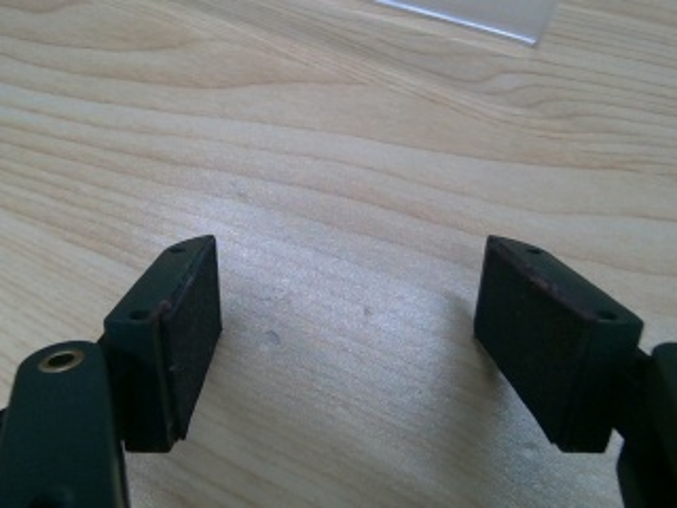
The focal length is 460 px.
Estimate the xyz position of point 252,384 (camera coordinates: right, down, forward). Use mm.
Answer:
(-20, 31, 108)

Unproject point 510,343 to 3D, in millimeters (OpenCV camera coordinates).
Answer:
(31, 16, 86)

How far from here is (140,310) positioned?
65 millimetres

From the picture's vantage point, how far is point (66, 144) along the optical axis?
140 mm

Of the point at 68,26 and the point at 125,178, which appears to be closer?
the point at 125,178

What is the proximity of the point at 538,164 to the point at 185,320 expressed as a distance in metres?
0.117

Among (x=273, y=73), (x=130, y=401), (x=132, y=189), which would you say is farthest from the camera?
(x=273, y=73)

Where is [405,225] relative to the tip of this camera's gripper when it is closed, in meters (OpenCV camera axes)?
(0.016, -0.014, 0.018)

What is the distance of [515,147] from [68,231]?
135 mm

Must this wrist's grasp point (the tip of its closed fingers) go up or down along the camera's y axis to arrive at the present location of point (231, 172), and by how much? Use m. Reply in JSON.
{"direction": "up", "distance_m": 0.031}

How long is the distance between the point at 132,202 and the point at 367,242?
0.226 ft

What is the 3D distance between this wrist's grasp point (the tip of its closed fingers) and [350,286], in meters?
0.009

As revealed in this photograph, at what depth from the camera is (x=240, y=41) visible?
166 mm

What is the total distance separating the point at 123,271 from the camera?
0.394 feet

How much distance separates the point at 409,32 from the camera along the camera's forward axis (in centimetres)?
17.0

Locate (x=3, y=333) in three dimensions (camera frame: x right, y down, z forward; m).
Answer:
(-0.084, 0.020, 0.110)

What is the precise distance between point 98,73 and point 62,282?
8.1 cm

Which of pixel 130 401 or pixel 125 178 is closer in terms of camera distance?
pixel 130 401

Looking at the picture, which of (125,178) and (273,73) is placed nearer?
(125,178)

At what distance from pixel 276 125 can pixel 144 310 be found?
0.096 metres

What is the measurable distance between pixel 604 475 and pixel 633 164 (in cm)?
9.3

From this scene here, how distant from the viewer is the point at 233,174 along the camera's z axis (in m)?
0.137

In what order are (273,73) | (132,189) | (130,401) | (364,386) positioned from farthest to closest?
(273,73)
(132,189)
(364,386)
(130,401)

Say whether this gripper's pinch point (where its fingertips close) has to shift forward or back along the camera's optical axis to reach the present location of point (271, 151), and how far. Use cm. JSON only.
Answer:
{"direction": "forward", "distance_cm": 2.9}

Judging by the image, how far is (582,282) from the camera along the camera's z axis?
0.077 meters

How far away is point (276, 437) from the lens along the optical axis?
4.03 inches

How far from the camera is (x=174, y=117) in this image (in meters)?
0.147
